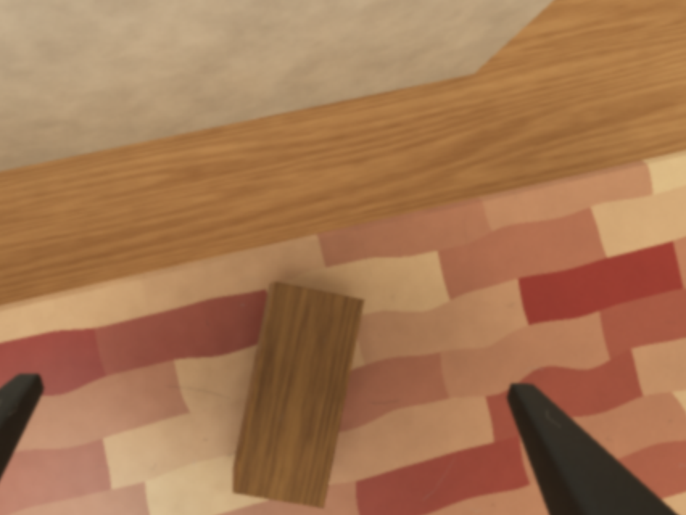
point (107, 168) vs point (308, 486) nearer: point (308, 486)
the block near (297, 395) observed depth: 172 mm
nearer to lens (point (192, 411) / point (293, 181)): point (192, 411)
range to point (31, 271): 736 mm
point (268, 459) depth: 169 mm
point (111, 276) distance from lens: 756 mm
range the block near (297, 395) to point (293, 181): 664 mm
